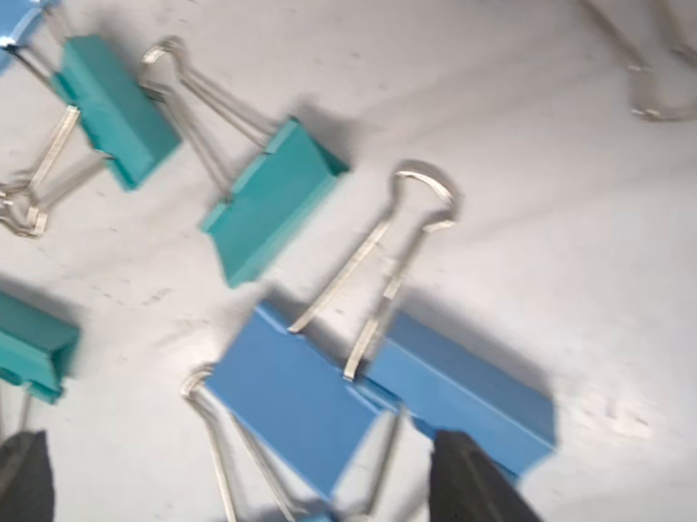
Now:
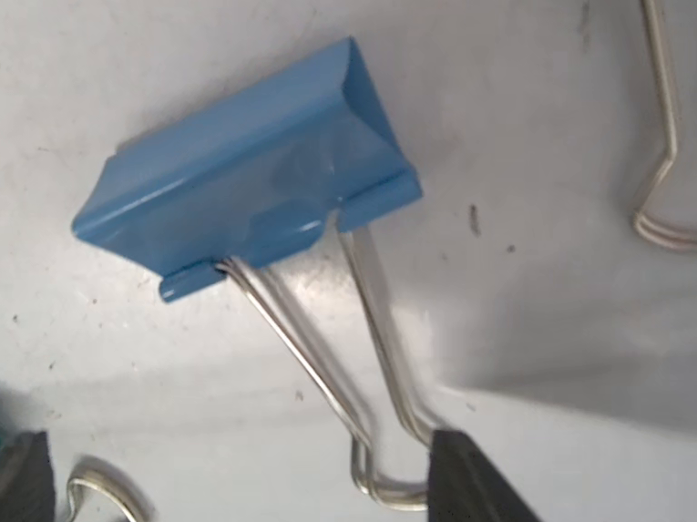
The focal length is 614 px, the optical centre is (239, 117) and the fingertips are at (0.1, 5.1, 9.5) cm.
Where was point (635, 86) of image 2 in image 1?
out of view
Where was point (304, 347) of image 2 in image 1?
[595, 9]
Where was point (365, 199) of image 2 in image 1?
out of view
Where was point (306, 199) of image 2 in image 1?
out of view
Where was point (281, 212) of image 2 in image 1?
out of view
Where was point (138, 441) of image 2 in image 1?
[452, 134]
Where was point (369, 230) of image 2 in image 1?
out of view
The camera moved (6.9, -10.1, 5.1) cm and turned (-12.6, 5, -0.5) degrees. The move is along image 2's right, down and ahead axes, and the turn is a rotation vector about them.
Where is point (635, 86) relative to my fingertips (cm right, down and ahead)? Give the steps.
Same point in image 1: out of view, so can't triangulate
Depth by eye: about 8.5 cm
Right of the camera = (x - centre x) * depth / focal length = (635 - 239) * 8.5 / 614 = 5.5 cm
Down from the camera = (y - centre y) * depth / focal length = (86 - 117) * 8.5 / 614 = -0.4 cm
Offset = (right, down, depth) - fingertips = (5.5, -0.4, 8.5) - (0.1, 5.1, 9.5) = (5.4, -5.5, -1.0) cm
Between the fingers? no
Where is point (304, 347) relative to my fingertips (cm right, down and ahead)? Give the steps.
Same point in image 1: (595, 9)
Lens distortion: small
With the camera's turn undone = (595, 9) rotated by (12.6, -5, 0.5) degrees = (548, -126)
Shift in y = -126 - 347 = -473 px
Pixels from centre = -126 - 117 = -243 px
Depth = (focal length * move down - pixels from centre * move ahead) / shift = (614 * (-10.1) - (-243) * 5.1) / (-473) = (-6201.4 - (-1239.3)) / (-473) = -4962.1 / (-473) = 10.5 cm
Right of the camera: about 1.1 cm
Down from the camera: about 3.7 cm
Offset = (right, down, depth) - fingertips = (1.1, 3.7, 10.5) - (0.1, 5.1, 9.5) = (1.0, -1.4, 1.0) cm
Between the fingers? no
